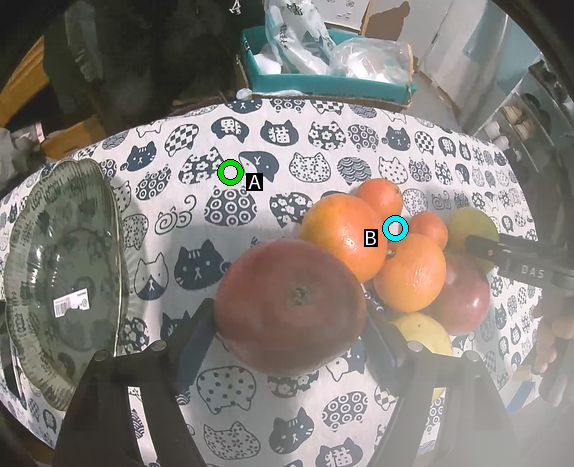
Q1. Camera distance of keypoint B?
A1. 20.5 cm

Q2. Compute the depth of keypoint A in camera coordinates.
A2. 17.2 cm

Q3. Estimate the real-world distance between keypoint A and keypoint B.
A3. 16.7 cm

